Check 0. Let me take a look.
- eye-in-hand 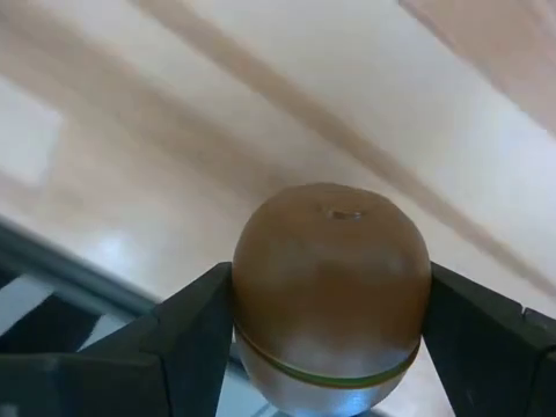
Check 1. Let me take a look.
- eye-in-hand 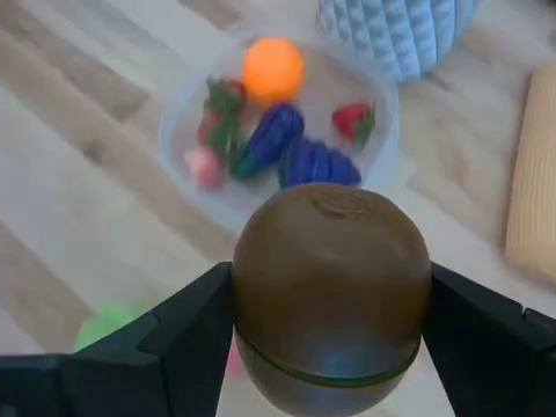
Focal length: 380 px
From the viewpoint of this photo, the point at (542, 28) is 35.4 cm away.
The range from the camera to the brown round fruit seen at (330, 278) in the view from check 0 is 8.2 cm.
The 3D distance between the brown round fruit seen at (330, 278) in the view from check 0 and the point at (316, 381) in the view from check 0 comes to 2.4 cm.
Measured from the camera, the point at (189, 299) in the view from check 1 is 8.0 cm away.
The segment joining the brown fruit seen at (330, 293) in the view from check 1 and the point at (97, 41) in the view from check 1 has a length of 39.4 cm.
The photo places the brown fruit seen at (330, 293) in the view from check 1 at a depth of 8.2 cm.
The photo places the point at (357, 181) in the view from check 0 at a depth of 13.0 cm.
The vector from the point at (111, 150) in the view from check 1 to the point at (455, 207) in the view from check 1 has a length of 30.5 cm.
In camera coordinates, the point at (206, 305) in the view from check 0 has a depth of 7.9 cm.
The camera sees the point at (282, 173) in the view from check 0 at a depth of 13.1 cm.
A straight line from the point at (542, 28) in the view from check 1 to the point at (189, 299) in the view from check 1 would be 43.3 cm long.
